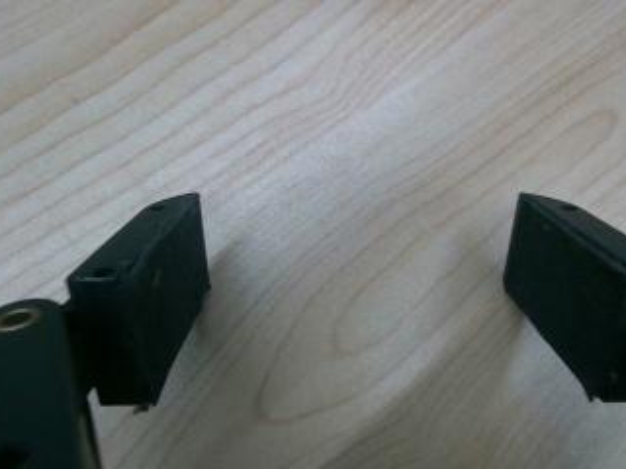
The extra depth of the point at column 212, row 42 over the point at column 151, row 299 is 2.5 inches.
The extra depth of the point at column 124, row 45 over the point at column 135, row 225 is 2.1 inches.
The extra depth of the point at column 126, row 124 over the point at column 198, row 409 is 1.0 inches.
A straight line from the point at column 597, row 188 to the point at column 124, row 45 would be 5.6 inches long.
From the look of it, the point at column 597, row 188 is 4.3 inches from the camera.
The point at column 198, row 409 and the point at column 126, row 124 are 3.1 inches apart.
